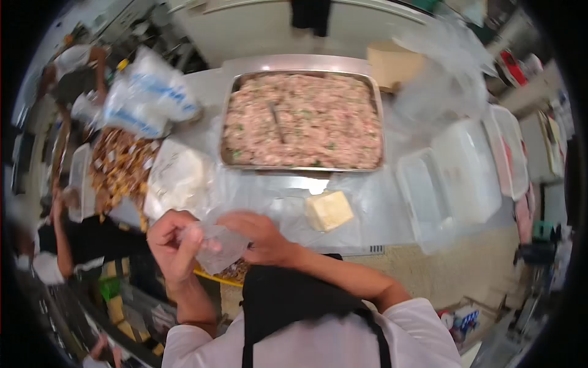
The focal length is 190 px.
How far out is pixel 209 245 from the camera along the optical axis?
0.687 feet

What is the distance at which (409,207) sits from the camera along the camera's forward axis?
512 mm

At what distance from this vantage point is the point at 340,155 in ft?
1.53

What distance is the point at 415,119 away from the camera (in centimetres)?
52.8

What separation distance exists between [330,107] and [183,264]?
513mm

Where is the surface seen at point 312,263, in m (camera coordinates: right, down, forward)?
(0.033, 0.138, 0.307)

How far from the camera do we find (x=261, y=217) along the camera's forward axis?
28.8 centimetres

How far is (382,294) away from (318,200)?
27.7 cm

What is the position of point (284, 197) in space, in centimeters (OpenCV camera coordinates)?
(-2.5, 3.9, 54.2)

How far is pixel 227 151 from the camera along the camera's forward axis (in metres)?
0.53

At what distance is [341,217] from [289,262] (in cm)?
21.0

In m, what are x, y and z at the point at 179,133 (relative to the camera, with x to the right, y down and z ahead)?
(-0.506, -0.223, 0.697)

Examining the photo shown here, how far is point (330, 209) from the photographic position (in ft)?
1.52

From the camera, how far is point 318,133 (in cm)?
49.4

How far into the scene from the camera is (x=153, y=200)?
48.2 cm
